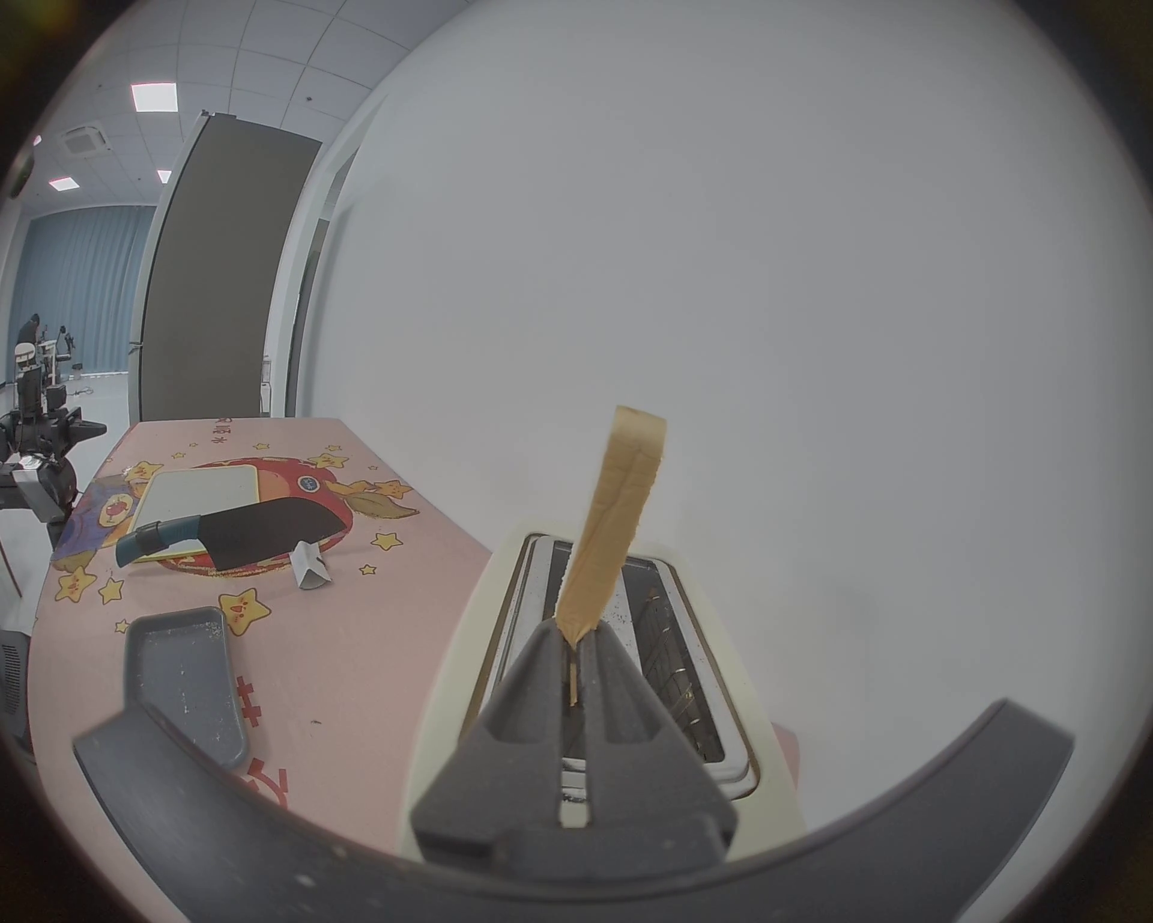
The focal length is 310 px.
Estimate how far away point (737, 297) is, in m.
0.23
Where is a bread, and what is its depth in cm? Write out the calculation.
Location: (614, 518)
Edges: (585, 522), (633, 537)
Span in pixels = √((633 − 585)² + (537 − 522)²) = 50 px
Physical span ≈ 1.1 cm
Depth = focal length × physical span ÷ span in pixels = 310 × 1.1 ÷ 50 = 6.8 cm
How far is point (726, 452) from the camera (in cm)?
24.8
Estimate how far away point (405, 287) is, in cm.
53.9
